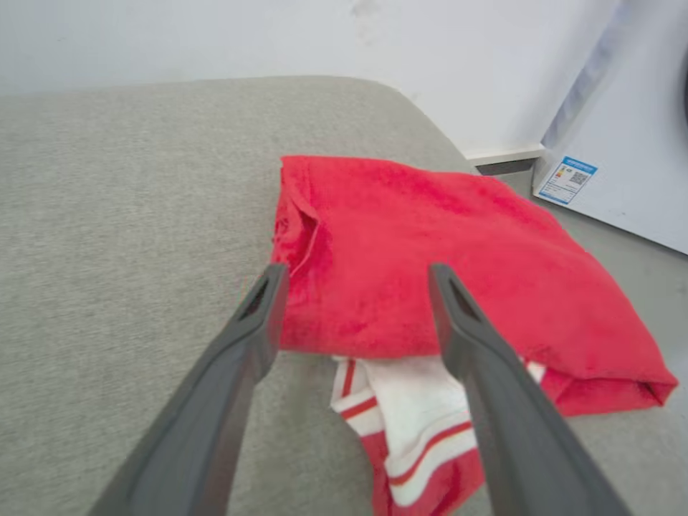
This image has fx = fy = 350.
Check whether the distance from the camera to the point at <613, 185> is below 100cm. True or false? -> true
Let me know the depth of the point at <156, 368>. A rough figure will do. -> Around 15cm.
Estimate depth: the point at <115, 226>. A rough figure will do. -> Depth: 20cm.
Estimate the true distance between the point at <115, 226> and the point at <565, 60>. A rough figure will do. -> Looks like 81cm.
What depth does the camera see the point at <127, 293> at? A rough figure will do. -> Somewhere near 17cm.
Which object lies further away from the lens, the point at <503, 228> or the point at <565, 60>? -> The point at <565, 60>, I'd say.
